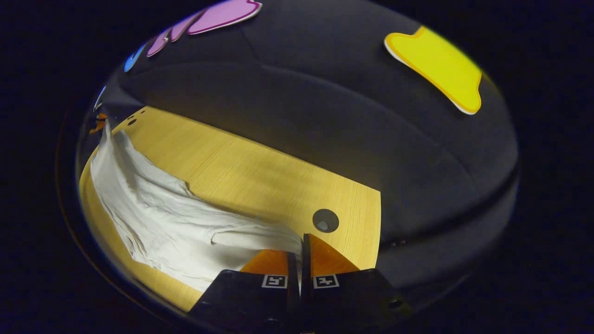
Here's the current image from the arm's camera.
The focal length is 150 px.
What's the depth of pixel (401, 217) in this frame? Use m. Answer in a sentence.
The distance from the camera to pixel (401, 217) is 0.376 m.
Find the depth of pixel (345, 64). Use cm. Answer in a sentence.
The z-distance from the camera to pixel (345, 64) is 13.1 cm.
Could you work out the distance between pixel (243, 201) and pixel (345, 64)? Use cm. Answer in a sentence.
The Euclidean distance from pixel (243, 201) to pixel (345, 64) measures 29.0 cm.
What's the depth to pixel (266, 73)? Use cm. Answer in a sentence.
Along the camera's viewing axis, pixel (266, 73) is 17.7 cm out.
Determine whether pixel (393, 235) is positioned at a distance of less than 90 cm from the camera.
Yes
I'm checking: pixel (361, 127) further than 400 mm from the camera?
No
